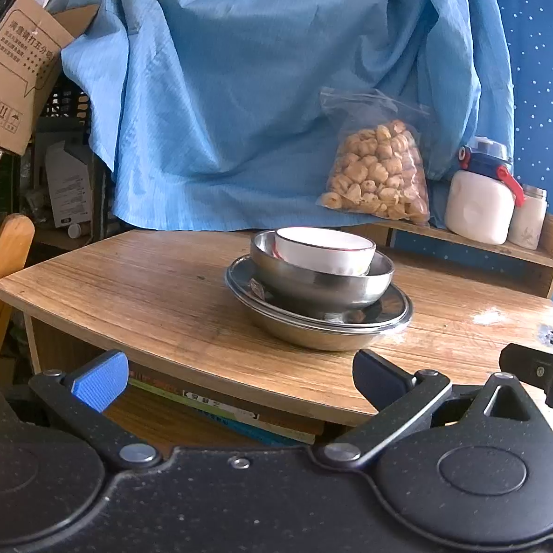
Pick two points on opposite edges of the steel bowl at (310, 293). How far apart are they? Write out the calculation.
Real size ≈ 10.8 cm
Edge pixels: (255, 266), (384, 291)
Size in the image = √((384 − 255)² + (291 − 266)²) = 131 px
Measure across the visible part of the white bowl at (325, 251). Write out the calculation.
Real size ≈ 8.3 cm
Edge pixels: (275, 242), (372, 257)
Size in the image = √((372 − 275)² + (257 − 242)²) = 98 px
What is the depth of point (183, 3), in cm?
42.2
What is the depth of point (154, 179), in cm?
53.6
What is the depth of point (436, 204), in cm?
50.9
